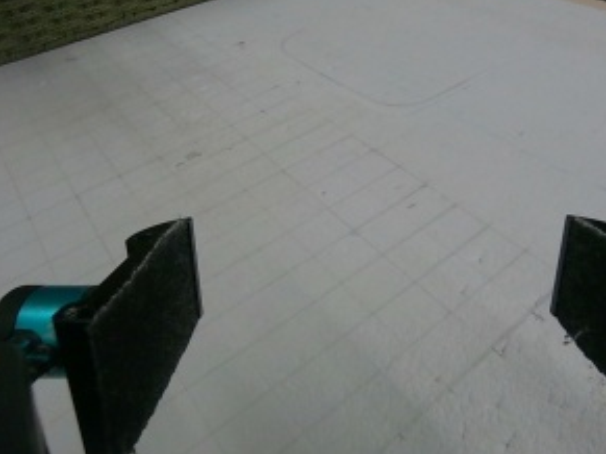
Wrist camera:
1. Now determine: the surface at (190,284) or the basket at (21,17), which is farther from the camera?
basket at (21,17)
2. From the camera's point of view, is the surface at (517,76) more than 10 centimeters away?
yep
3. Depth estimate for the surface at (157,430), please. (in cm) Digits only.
15.6
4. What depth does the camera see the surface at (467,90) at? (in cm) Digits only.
28.4
